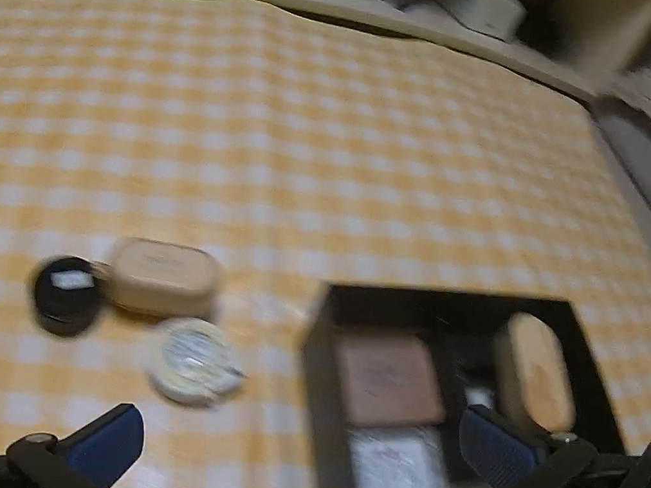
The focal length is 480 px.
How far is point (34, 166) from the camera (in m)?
0.319
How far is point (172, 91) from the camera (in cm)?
40.1
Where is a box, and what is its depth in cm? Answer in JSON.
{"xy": [318, 342], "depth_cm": 27.5}
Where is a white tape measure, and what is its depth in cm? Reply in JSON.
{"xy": [192, 361], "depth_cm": 27.2}
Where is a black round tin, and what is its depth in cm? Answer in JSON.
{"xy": [65, 293], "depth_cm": 26.6}
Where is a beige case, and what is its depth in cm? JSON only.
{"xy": [165, 276], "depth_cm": 27.6}
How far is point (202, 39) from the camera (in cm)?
45.1
